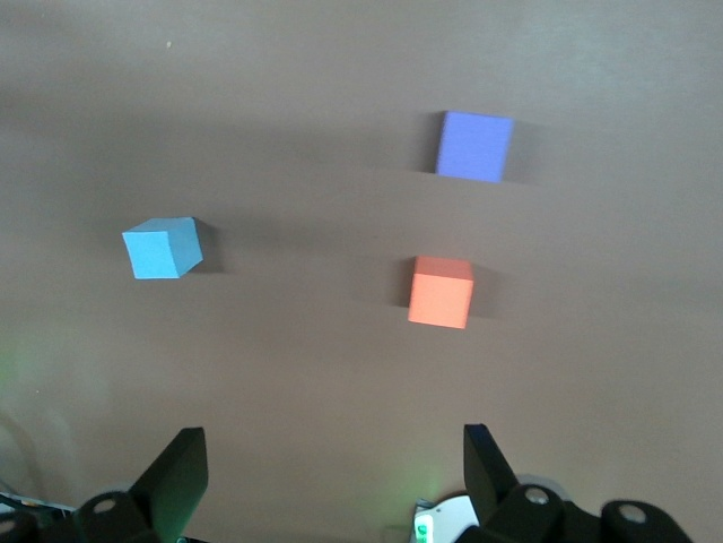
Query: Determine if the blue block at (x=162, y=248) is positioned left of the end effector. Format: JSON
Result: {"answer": true}
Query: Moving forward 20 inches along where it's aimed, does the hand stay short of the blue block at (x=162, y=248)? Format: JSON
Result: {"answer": false}
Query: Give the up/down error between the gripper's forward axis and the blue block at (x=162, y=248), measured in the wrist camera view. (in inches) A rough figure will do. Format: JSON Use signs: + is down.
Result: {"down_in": -2}
